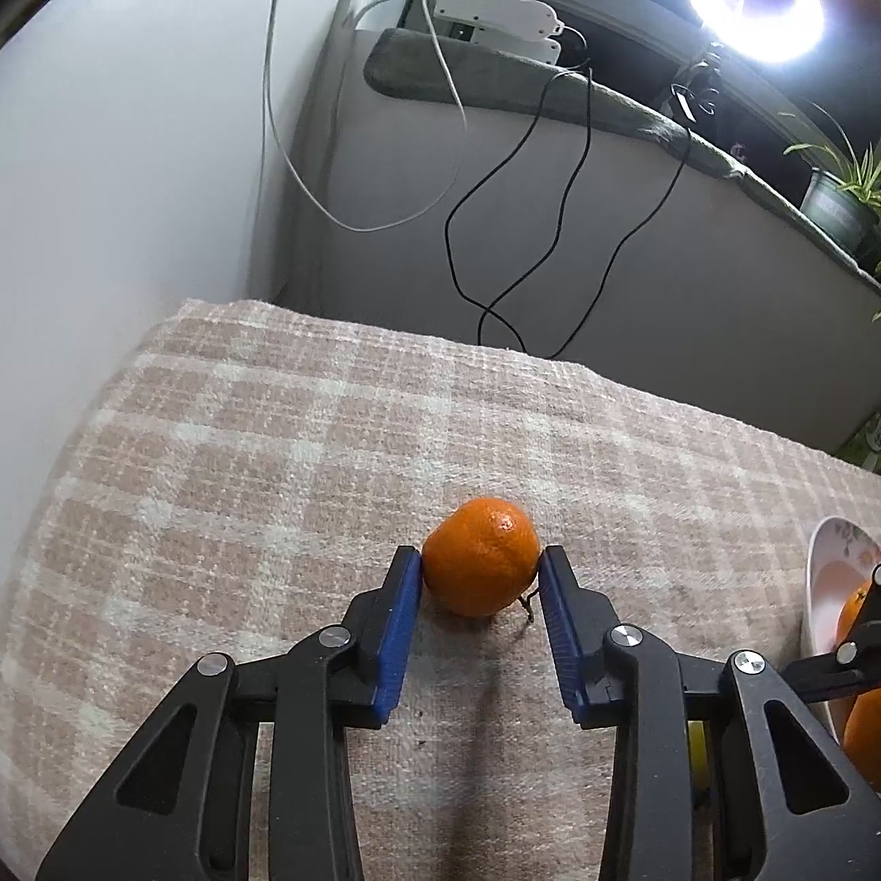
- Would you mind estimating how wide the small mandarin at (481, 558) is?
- 3.3 cm.
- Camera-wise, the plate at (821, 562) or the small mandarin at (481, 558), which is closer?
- The small mandarin.
